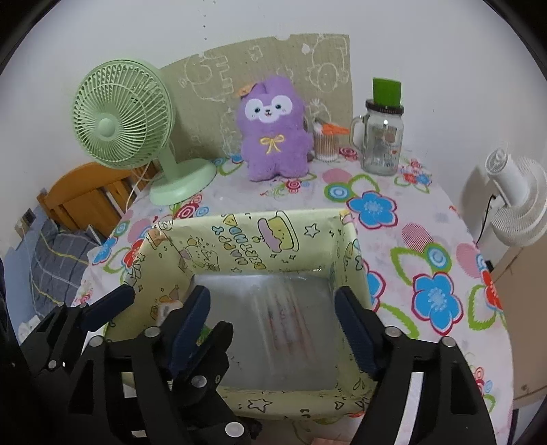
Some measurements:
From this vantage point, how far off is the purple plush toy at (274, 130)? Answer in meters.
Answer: The depth is 0.35 m.
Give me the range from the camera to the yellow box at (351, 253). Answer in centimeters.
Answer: The depth is 14 cm.
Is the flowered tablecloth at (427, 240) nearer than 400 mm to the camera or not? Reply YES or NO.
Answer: YES
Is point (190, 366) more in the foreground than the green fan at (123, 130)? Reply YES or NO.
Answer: YES
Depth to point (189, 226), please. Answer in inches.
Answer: It's about 8 in away.
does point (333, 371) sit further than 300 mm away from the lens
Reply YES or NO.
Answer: NO
